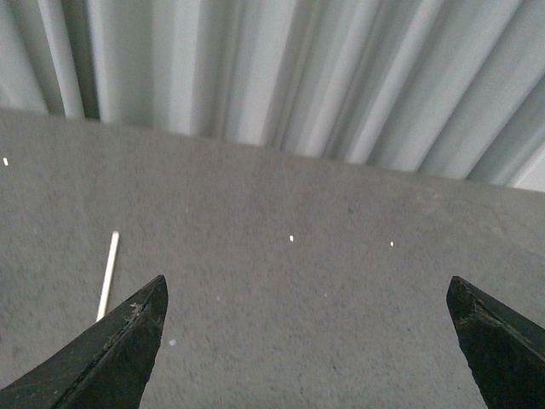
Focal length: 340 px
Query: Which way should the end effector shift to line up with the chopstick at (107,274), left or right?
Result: Left
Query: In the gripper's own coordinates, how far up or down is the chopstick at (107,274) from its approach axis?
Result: Down: 0.177 m
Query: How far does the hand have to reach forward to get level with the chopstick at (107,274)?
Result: 0.206 m
